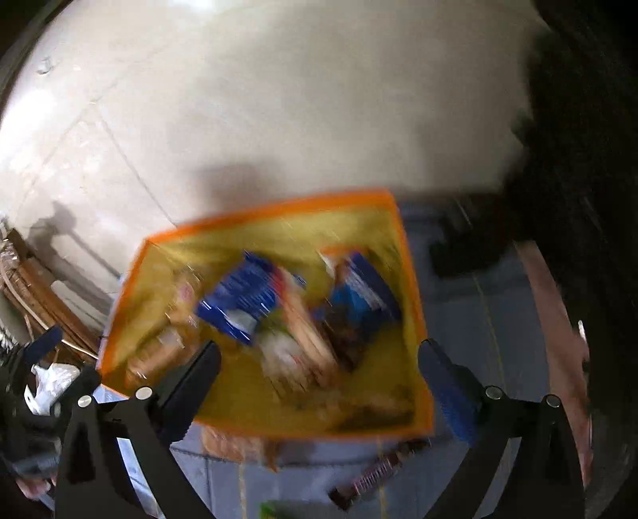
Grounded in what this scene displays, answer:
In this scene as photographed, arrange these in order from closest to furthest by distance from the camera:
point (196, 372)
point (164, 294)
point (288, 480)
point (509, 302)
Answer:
point (196, 372) < point (288, 480) < point (509, 302) < point (164, 294)

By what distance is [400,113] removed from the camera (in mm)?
206

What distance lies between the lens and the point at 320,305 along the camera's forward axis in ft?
0.92

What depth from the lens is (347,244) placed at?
0.967ft

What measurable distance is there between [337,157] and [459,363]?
27.7 cm

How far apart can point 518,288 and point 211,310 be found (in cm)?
41.0

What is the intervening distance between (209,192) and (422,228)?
306 millimetres

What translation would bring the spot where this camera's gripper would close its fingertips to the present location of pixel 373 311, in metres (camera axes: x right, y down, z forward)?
(0.057, 0.006, 0.121)

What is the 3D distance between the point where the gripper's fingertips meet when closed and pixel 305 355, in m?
0.12

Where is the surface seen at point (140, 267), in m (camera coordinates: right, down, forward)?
(-0.258, -0.004, 0.288)

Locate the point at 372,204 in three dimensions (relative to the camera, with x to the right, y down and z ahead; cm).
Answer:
(5.7, -7.0, 24.8)

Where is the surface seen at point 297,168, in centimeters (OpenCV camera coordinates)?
(-2.4, -11.9, 26.9)

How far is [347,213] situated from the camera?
260mm

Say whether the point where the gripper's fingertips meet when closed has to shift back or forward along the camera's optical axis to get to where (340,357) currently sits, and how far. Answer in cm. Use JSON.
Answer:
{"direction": "forward", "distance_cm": 10.9}

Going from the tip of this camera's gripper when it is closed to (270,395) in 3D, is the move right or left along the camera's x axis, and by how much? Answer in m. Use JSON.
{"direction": "left", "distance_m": 0.052}

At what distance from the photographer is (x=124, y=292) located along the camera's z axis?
253 mm

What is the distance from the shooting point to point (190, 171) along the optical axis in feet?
0.86

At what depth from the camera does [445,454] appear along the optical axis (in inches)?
7.23

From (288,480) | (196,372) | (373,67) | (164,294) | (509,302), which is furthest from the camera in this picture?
(164,294)

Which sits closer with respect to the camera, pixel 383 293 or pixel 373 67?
pixel 373 67

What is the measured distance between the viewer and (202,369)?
89mm

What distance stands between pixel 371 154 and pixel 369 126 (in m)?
0.04

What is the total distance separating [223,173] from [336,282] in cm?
19.3

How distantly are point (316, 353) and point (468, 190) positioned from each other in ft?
0.95

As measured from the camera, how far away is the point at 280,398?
0.747 feet

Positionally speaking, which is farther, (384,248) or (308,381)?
(384,248)
